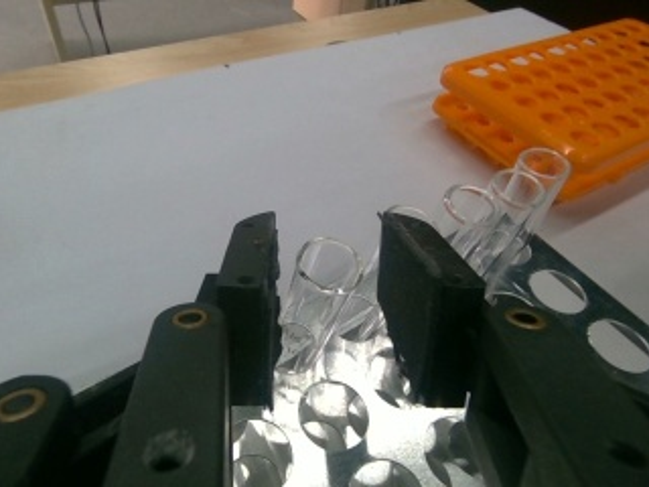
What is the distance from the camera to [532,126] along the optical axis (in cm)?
28.3

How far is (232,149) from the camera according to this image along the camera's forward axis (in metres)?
0.304

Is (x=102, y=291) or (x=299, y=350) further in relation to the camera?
(x=102, y=291)

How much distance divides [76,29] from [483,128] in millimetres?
1486

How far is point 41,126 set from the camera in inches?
11.54

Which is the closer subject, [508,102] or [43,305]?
[43,305]

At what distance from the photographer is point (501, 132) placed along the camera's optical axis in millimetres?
317

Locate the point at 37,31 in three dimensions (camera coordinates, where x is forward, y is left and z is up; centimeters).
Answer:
(181.5, 127.2, 94.2)

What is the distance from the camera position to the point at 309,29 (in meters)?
0.500

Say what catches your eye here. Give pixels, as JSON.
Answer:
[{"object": "glass test tube", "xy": [327, 268]}]

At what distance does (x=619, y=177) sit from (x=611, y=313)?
0.200 meters

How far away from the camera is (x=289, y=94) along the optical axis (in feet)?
1.190

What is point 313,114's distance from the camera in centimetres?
34.7

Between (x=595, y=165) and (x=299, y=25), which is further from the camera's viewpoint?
(x=299, y=25)

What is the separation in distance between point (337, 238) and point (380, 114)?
146mm

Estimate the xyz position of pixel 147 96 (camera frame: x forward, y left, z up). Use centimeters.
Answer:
(33.5, 14.1, 11.7)

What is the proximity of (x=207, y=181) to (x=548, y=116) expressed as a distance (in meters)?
0.224

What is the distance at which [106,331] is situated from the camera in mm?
200
